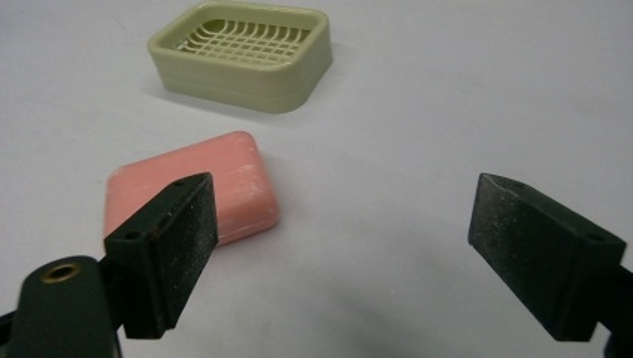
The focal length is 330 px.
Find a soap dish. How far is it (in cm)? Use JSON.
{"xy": [242, 52], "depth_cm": 24.8}
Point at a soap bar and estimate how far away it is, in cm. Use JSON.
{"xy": [224, 187], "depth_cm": 14.8}
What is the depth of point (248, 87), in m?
0.213
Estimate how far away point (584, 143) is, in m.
0.183
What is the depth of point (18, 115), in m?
0.247
